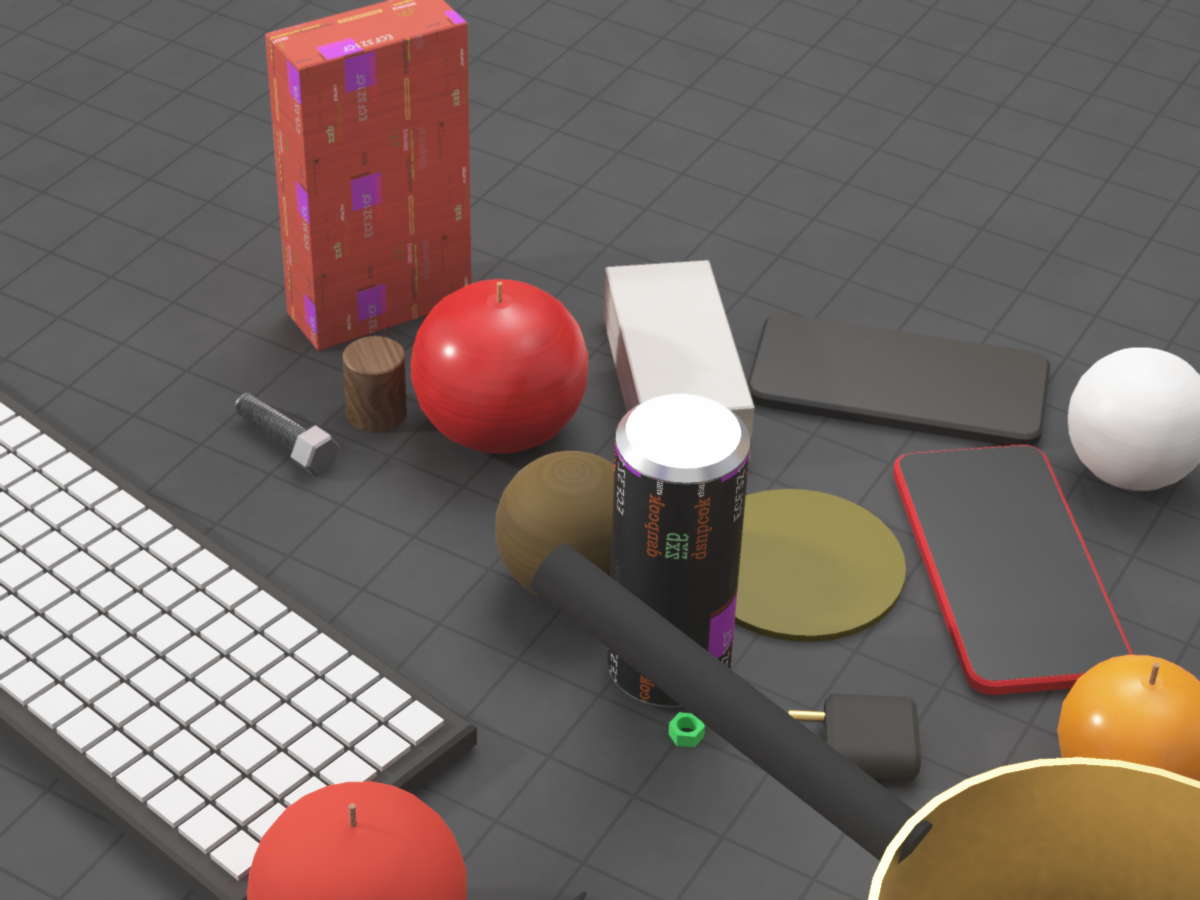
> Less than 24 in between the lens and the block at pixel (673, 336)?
no
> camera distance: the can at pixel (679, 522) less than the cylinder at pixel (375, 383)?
yes
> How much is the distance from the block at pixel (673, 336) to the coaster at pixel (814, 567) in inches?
5.7 in or so.
